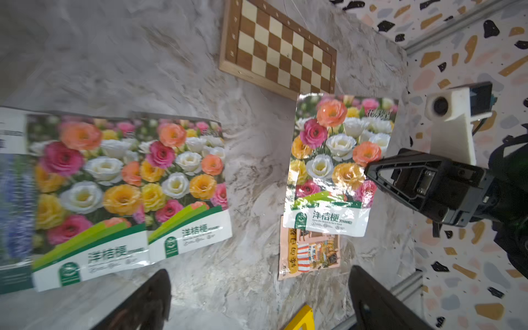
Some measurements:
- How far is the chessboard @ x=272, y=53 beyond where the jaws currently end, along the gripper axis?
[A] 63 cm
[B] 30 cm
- [B]
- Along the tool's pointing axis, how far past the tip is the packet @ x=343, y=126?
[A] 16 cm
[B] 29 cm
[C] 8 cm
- [A]
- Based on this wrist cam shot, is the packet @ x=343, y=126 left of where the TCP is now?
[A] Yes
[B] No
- [B]
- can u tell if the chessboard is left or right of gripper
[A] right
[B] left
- [A]
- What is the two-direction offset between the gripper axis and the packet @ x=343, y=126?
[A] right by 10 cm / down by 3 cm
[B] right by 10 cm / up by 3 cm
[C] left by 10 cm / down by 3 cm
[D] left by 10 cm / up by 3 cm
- [B]
